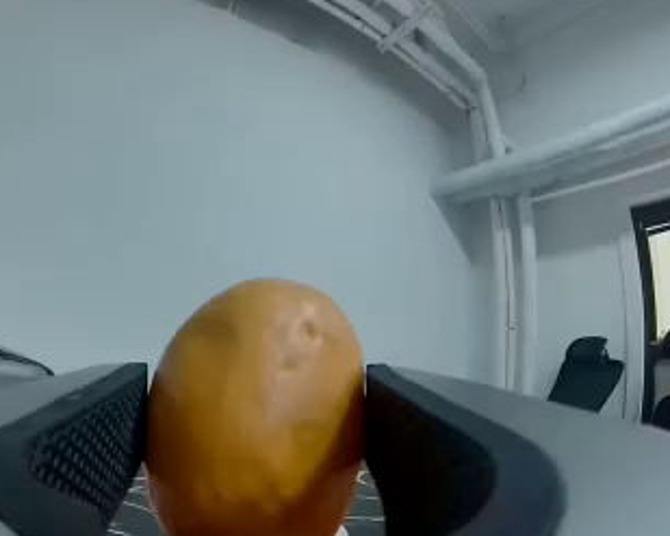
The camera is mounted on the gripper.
- Point to the food, then give the depth in meters. Not visible? Then just say null.
- (259,422), 0.09 metres
- From the camera, how far is the point at (243,14)?
- about 1.38 metres
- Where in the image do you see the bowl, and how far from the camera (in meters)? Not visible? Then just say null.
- null
